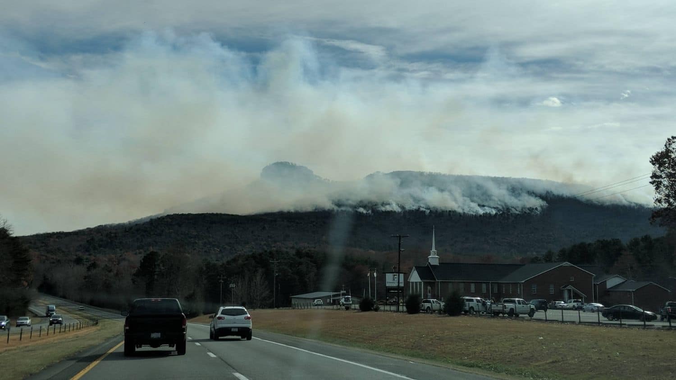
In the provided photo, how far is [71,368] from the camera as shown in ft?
62.8

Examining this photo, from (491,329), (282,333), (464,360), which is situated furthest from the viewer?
(282,333)

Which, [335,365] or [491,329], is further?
[491,329]

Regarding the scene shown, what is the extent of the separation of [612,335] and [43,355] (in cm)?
2622

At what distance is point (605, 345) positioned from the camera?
2848cm

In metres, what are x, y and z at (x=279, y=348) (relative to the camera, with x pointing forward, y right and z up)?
(28.23, -2.54, -6.92)

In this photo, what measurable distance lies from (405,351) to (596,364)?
415 inches

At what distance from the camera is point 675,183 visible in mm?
45438

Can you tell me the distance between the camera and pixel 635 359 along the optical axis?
24.1 meters

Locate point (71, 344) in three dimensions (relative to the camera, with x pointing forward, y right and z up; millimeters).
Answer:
(32719, -13430, -7812)

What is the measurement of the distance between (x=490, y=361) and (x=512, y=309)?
39.4m

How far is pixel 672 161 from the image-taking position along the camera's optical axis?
45.8 meters

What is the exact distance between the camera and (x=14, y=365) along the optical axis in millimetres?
20859

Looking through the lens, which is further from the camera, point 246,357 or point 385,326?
point 385,326

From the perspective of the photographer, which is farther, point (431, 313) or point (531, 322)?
point (431, 313)

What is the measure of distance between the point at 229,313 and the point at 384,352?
8814 millimetres

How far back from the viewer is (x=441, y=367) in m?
22.4

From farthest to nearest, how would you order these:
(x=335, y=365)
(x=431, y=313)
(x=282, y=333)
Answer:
1. (x=431, y=313)
2. (x=282, y=333)
3. (x=335, y=365)

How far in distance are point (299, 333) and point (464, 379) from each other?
30733 millimetres

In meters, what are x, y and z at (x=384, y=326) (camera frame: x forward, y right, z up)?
(48.53, 3.49, -10.24)

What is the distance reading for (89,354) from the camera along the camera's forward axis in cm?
2516

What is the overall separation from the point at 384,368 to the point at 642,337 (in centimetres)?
1798

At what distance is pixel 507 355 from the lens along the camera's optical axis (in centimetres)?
2759
